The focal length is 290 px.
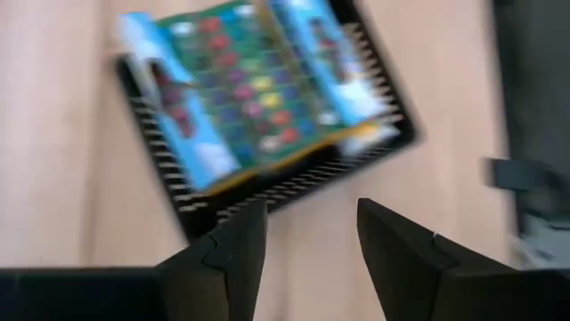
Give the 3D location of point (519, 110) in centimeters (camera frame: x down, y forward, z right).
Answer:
(-5.1, 27.5, 22.4)

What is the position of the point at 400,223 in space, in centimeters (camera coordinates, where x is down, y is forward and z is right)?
(1.7, 8.2, 3.2)

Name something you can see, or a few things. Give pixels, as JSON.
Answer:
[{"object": "tray", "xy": [294, 182]}]

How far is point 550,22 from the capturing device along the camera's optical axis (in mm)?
297

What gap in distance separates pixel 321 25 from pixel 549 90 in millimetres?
294

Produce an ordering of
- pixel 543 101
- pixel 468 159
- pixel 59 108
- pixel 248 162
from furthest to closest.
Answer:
1. pixel 543 101
2. pixel 468 159
3. pixel 59 108
4. pixel 248 162

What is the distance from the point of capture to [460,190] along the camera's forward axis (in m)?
0.253

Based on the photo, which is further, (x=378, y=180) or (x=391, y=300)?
(x=378, y=180)

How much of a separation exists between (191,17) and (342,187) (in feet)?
0.525

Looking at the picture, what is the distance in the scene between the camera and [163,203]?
20.1 cm

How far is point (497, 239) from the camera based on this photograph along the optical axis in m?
0.255

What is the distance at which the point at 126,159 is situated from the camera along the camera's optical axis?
19.9 cm

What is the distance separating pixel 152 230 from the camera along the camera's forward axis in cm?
19.7

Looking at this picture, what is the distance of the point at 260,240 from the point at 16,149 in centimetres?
19.6

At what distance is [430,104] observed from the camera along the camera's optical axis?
0.843 feet

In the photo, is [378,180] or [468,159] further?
[468,159]

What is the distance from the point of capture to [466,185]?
255 millimetres

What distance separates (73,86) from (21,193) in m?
0.077
